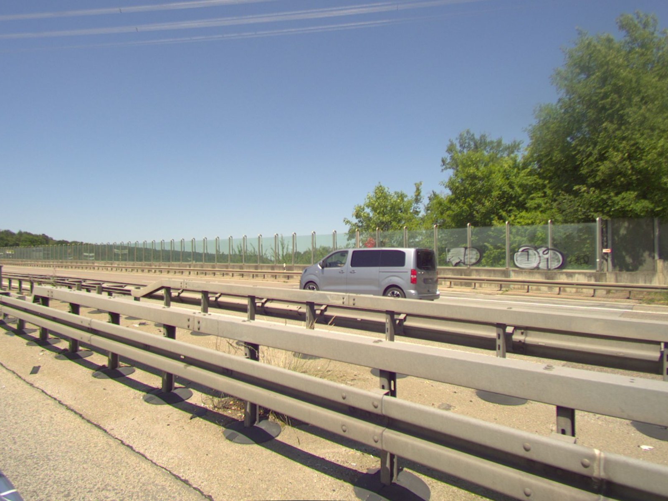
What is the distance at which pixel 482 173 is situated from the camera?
2644 cm

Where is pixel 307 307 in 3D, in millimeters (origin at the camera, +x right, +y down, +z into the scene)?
(-431, 876, 6569)

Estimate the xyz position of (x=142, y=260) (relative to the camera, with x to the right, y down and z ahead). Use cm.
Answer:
(-2228, 114, 4684)

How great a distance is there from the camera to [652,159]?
20.3 m

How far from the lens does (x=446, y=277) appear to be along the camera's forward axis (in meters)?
11.7

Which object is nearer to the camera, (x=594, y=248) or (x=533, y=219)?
(x=594, y=248)

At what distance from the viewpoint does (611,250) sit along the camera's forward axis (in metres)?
21.5

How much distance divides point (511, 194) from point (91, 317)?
962 inches

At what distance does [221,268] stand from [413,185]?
726 inches

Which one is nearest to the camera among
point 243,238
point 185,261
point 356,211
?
point 356,211

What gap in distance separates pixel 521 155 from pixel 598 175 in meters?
5.47

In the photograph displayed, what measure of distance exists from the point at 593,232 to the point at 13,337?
22.9 meters

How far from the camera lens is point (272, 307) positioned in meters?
6.95

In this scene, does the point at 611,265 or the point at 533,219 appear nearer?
the point at 611,265

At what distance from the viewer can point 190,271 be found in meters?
38.9

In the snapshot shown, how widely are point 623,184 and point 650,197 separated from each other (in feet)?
7.83

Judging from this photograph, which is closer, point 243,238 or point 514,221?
point 514,221

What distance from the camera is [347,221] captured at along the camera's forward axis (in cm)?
3288

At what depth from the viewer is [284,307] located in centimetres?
678

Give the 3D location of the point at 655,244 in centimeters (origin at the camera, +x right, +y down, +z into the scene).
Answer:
(1563, -32, 2152)

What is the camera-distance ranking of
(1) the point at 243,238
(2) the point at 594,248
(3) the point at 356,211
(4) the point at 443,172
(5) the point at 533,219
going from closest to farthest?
(2) the point at 594,248, (5) the point at 533,219, (3) the point at 356,211, (1) the point at 243,238, (4) the point at 443,172

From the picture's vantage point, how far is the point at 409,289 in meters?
12.4

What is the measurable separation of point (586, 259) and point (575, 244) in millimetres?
867
